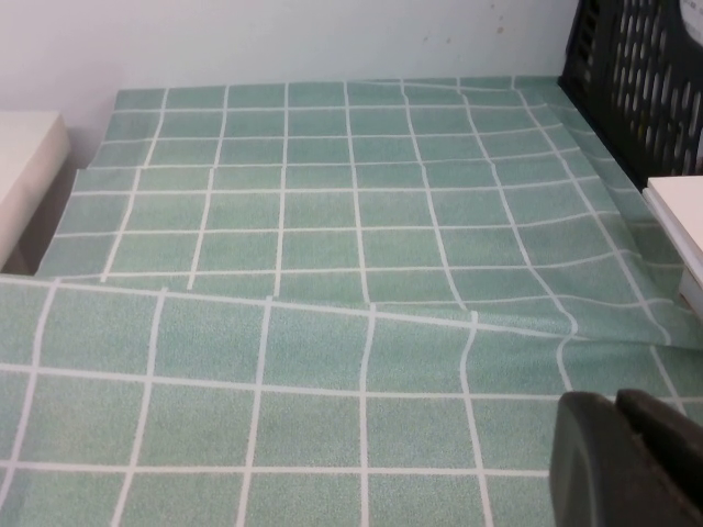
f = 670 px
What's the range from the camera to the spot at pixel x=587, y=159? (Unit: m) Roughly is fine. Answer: roughly 0.47m
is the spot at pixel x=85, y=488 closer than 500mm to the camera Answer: yep
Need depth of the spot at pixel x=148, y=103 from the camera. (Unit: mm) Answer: roughly 522mm
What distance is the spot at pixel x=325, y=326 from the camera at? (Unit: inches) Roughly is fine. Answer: roughly 12in
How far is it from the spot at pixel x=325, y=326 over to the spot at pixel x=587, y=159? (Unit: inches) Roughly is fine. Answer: roughly 10in
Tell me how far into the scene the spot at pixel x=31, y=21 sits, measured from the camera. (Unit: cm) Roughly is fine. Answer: roughly 49cm
